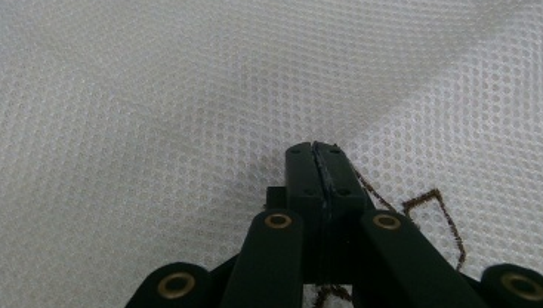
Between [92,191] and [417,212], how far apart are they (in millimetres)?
116

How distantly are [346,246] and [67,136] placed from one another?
109 millimetres

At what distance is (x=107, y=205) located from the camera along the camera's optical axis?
0.114m

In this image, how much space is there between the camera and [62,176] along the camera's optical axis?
11.8cm

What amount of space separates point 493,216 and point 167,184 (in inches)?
4.60

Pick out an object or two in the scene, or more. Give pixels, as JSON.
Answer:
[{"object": "mesh", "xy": [154, 83]}, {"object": "thin dark thread", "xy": [444, 216]}]

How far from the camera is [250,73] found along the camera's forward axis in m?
0.133

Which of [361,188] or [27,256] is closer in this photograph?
[361,188]

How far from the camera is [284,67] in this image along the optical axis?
0.440 feet

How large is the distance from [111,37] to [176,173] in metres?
0.070

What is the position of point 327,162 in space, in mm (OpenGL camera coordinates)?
(16, -2, -90)

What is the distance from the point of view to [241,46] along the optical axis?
0.451 feet

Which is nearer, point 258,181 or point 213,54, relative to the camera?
point 258,181

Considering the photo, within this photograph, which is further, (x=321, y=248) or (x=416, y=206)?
(x=416, y=206)

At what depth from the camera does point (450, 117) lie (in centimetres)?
12.3

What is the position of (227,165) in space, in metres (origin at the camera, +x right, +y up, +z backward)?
(-0.016, -0.004, -0.120)

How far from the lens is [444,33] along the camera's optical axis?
138 mm

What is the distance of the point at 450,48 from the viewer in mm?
134
